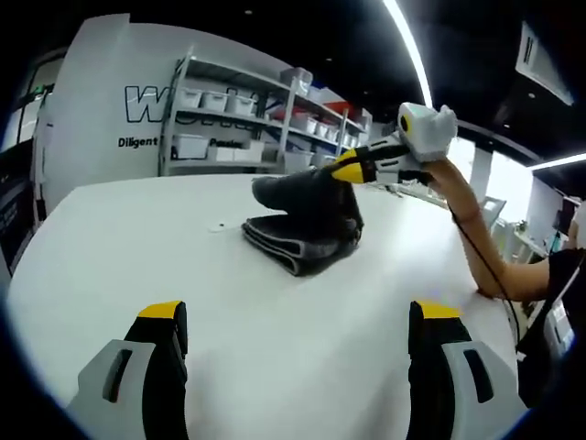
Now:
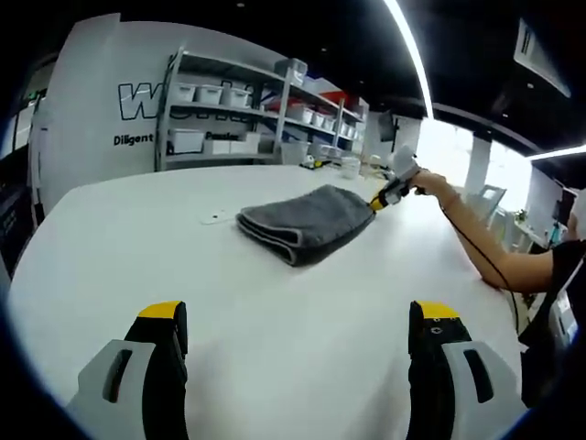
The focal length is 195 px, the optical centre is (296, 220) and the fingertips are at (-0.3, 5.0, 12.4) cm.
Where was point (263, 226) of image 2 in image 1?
[267, 237]
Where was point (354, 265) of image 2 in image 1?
[355, 276]
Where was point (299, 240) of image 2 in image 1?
[302, 251]
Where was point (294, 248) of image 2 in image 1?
[297, 259]
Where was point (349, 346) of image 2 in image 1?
[350, 353]
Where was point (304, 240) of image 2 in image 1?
[306, 251]
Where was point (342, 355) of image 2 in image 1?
[344, 361]
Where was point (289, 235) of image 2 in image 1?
[291, 246]
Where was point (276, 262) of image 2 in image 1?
[279, 272]
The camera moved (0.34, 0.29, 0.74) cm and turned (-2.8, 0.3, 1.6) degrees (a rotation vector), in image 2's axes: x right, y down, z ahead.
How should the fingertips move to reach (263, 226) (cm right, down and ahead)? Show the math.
In image 1: (267, 237)
Lens distortion: small
Corrected for the turn = (267, 237) rotated by (2.8, -0.3, -1.6) degrees = (266, 228)
Shift in x = 266 - 263 = 3 px, too small to triangulate
Depth ≈ 28.2 cm
Right of the camera ≈ -4.9 cm
Down from the camera ≈ 1.0 cm
From the fingertips = (right, down, depth) - fingertips = (-4.9, 1.0, 28.2) - (-0.3, 5.0, 12.4) = (-4.6, -4.0, 15.8) cm
Between the fingers? no
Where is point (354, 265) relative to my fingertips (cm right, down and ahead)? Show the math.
In image 1: (355, 276)
Lens distortion: small
Corrected for the turn = (355, 276) rotated by (2.8, -0.3, -1.6) degrees = (355, 264)
Shift in x = 355 - 354 = 1 px, too small to triangulate
Depth ≈ 27.6 cm
Right of the camera ≈ 8.7 cm
Down from the camera ≈ 6.7 cm
From the fingertips = (right, down, depth) - fingertips = (8.7, 6.7, 27.6) - (-0.3, 5.0, 12.4) = (9.0, 1.7, 15.2) cm
Between the fingers? no
